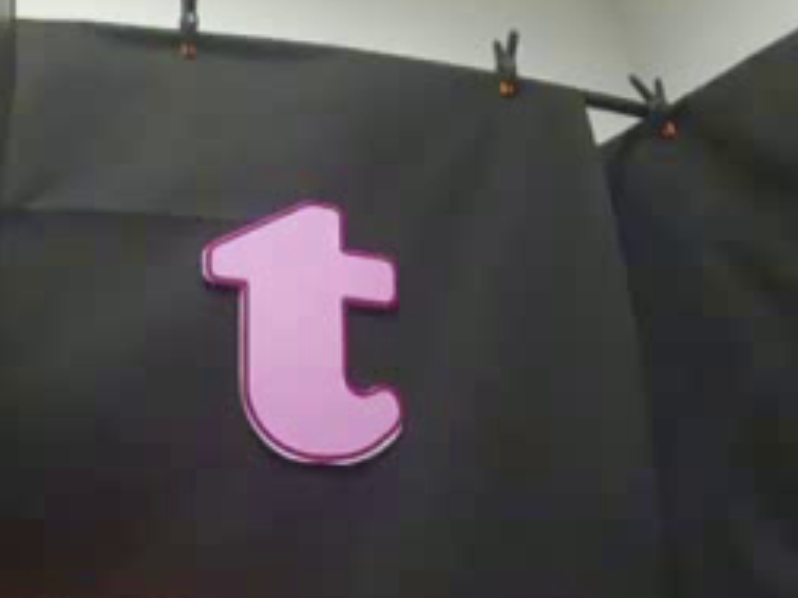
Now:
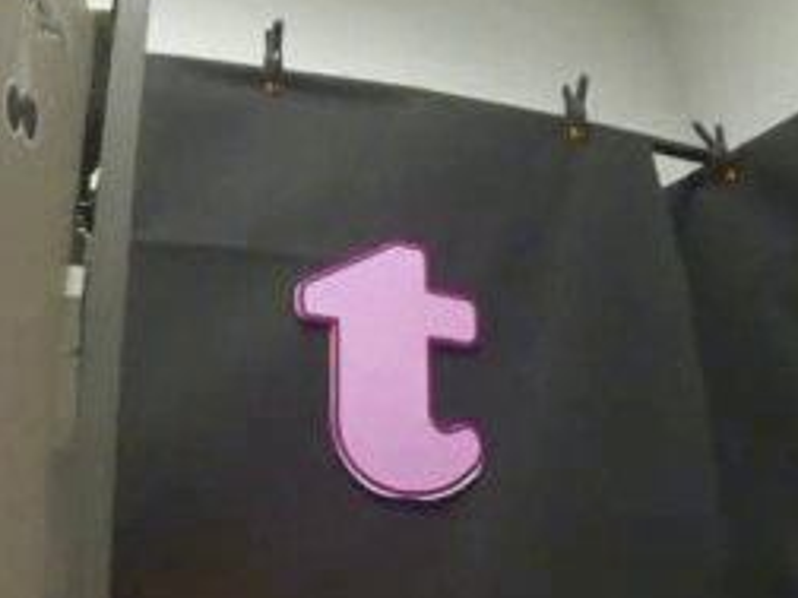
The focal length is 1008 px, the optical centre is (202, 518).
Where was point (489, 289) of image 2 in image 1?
[408, 249]
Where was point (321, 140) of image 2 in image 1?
[235, 101]
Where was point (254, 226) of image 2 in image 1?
[163, 189]
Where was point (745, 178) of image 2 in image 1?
[684, 132]
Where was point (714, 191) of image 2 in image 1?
[651, 145]
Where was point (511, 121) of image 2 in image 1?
[438, 78]
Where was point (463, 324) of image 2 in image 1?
[381, 284]
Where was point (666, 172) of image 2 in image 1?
[601, 127]
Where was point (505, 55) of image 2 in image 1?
[438, 12]
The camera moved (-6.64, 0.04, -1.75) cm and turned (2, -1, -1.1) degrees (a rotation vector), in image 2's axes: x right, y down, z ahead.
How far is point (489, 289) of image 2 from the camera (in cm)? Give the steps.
Same point in image 1: (408, 249)
Lens distortion: too large to triangulate
Estimated depth ≈ 95.6 cm
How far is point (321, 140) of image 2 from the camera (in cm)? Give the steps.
Same point in image 1: (235, 101)
Lens distortion: too large to triangulate
Estimated depth ≈ 96.9 cm
